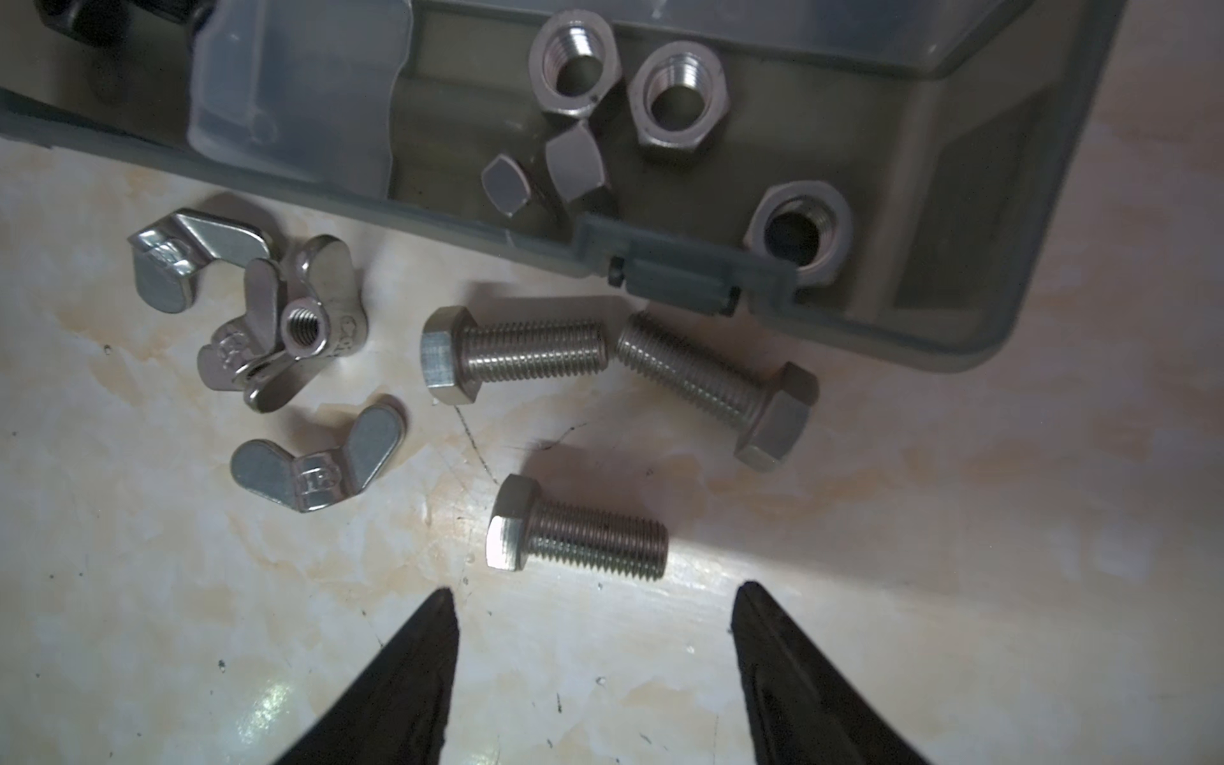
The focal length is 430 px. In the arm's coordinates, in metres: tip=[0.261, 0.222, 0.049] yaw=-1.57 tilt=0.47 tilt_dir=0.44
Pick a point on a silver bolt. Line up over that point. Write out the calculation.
Silver bolt: at (593, 537)
Going straight down, the gripper lands at: (622, 561)
Offset right in the image ≈ -0.009 m
Offset up in the image ≈ 0.006 m
Image right, in the arm's axes = (cos(yaw), sin(yaw)) = (cos(-1.57), sin(-1.57)) = (0.001, -1.000)
Image up, in the arm's axes = (-sin(yaw), cos(yaw)) = (1.000, 0.001)
Move = offset right × image right + offset up × image up = -0.009 × (0.001, -1.000) + 0.006 × (1.000, 0.001) = (0.006, 0.009) m
Goal = tip + move = (0.261, 0.222) + (0.006, 0.009) = (0.267, 0.231) m
Distance to move = √(0.006² + 0.009²) = 0.011 m
Already lined up (within 0.02 m)? 0.011 < 0.02, so yes
